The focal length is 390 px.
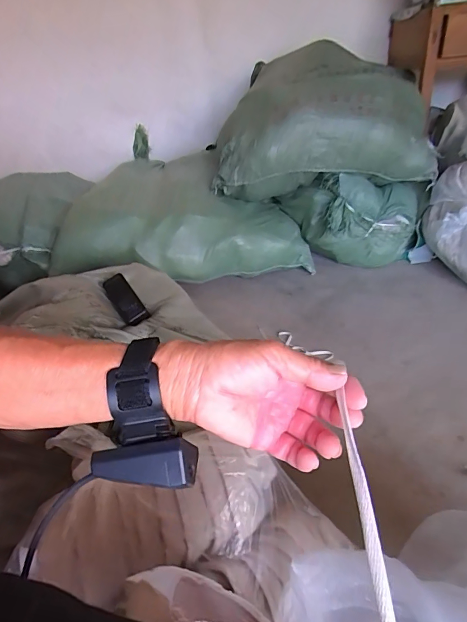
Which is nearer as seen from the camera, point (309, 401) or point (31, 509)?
point (309, 401)

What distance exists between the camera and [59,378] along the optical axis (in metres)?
0.27

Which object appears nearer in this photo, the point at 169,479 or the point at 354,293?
the point at 169,479

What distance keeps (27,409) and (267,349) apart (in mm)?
168

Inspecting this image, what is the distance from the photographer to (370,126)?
120.4cm

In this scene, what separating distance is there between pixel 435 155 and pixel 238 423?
1.37 metres

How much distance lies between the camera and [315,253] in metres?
1.50

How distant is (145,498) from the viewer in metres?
0.50

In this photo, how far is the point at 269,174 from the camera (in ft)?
4.27

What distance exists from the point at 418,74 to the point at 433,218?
67.5 cm

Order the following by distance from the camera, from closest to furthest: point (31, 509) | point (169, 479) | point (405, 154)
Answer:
1. point (169, 479)
2. point (31, 509)
3. point (405, 154)

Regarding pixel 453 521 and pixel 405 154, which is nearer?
pixel 453 521

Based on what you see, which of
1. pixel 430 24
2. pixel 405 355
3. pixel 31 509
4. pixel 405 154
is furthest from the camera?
pixel 430 24

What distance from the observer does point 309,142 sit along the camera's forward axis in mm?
1269

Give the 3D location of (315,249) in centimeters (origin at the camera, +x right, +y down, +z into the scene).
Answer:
(31.4, -23.7, 147.6)

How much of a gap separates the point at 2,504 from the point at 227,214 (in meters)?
1.09

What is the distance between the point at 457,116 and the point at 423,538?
141.7 centimetres

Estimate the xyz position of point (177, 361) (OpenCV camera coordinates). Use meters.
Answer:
(-0.039, 0.035, 0.269)

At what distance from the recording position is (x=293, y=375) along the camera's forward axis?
0.888 feet

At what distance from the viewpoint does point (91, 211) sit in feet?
4.44

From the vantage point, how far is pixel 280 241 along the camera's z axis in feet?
4.44

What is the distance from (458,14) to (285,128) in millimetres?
673

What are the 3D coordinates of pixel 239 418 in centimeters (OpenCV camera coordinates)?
(0.4, 7.6, 27.2)
